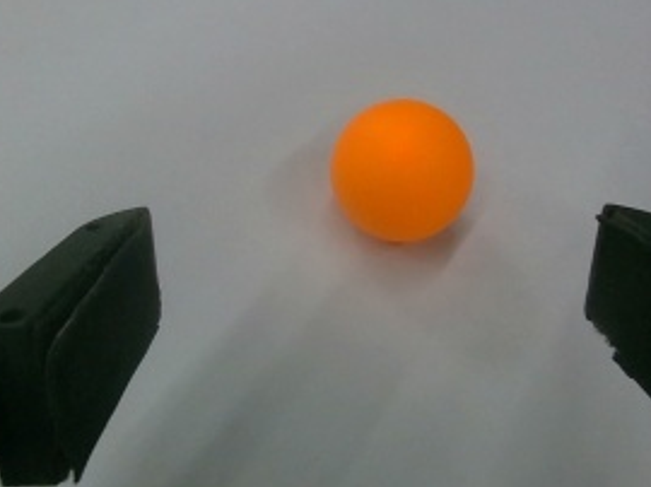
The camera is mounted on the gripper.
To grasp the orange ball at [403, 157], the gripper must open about 3.7 cm.
